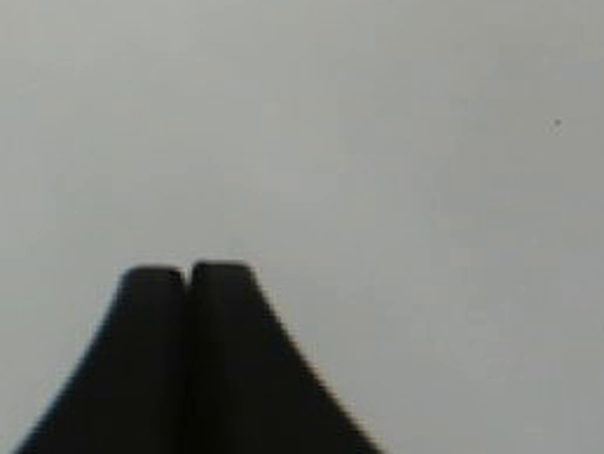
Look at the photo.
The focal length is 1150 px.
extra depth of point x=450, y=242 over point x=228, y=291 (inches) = 12
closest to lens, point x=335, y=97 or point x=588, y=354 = point x=588, y=354
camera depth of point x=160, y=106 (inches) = 18
